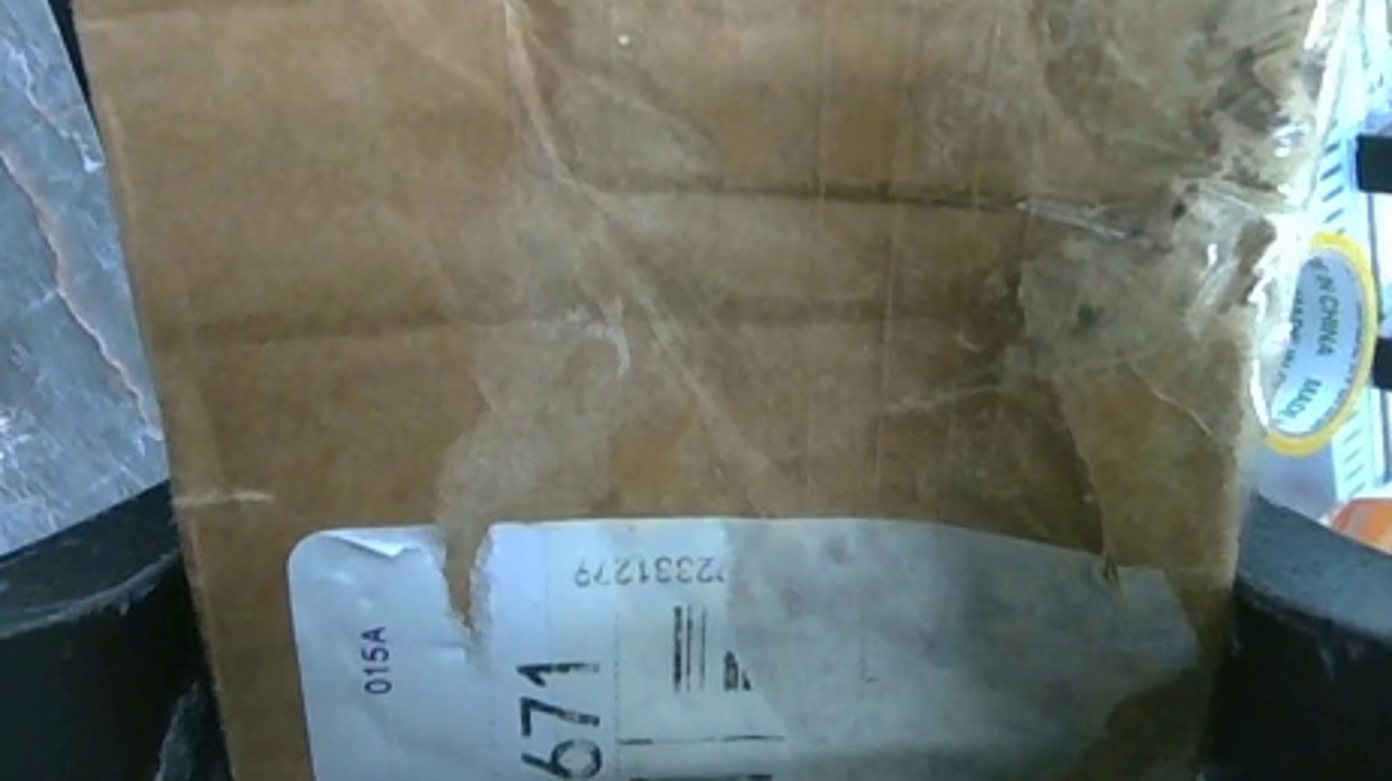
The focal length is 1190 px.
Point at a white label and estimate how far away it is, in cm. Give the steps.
Position in the image: (703, 728)
Opposite edges: (311, 731), (1101, 731)
Apparent span = 1101 − 311 = 790 px
Real span ≈ 5.4 cm
Depth = focal length × real span / apparent span = 1190 × 5.4 / 790 = 8.1 cm
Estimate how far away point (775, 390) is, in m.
0.072
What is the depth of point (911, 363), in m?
0.072
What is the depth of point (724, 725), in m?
0.080
